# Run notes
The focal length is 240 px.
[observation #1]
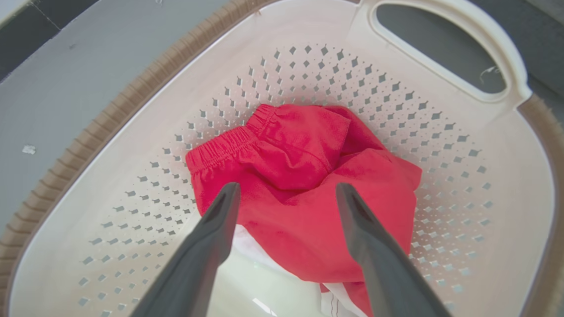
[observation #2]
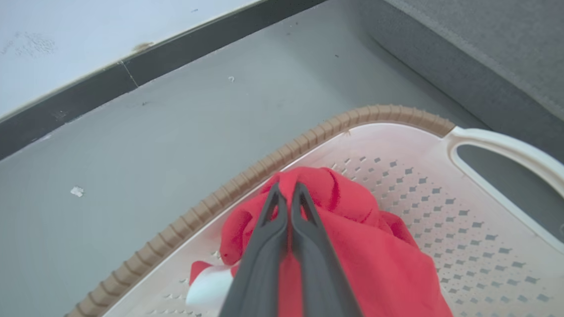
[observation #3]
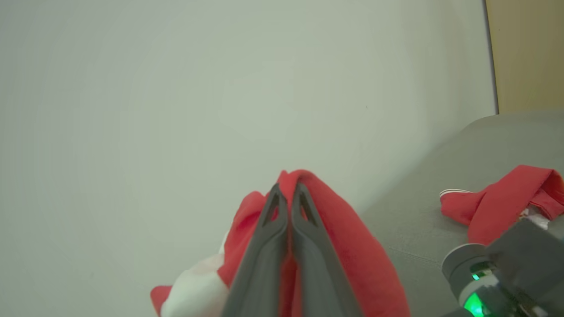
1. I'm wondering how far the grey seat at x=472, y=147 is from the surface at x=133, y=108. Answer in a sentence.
It comes to 94.6 centimetres.
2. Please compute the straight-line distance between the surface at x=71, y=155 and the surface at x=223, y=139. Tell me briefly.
Roughly 27.3 centimetres.
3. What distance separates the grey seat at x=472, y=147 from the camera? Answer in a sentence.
I'd estimate 75.1 centimetres.
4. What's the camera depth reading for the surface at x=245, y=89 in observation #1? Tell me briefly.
Approximately 20.3 centimetres.
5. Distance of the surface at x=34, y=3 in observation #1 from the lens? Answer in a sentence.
It's roughly 28.1 centimetres from the lens.
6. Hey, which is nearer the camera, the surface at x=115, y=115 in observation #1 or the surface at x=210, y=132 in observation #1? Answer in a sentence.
The surface at x=115, y=115 in observation #1 is nearer.
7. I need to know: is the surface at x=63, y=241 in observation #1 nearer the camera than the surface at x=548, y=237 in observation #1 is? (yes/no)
no
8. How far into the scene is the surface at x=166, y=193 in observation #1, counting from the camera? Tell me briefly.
21.9 centimetres or so.
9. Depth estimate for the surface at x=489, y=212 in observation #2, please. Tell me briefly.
About 14.3 centimetres.
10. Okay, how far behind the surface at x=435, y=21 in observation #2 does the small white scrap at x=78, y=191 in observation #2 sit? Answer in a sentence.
I'd say 6.7 centimetres.
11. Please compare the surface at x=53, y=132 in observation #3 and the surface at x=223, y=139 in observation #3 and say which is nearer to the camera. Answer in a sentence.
I'd say the surface at x=53, y=132 in observation #3.
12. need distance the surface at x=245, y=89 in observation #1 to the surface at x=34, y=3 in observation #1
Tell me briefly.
Around 31.1 centimetres, point to point.
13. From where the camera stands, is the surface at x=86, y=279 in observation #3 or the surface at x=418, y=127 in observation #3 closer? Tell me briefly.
The surface at x=86, y=279 in observation #3, it seems.
